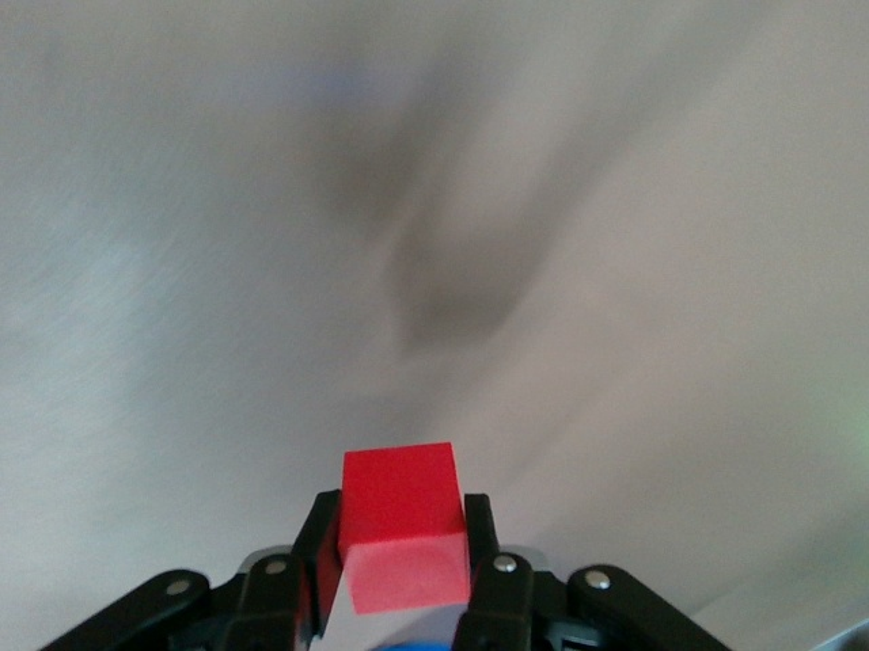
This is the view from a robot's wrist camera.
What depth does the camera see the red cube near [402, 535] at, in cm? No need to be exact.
14
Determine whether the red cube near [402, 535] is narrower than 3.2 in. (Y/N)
Y
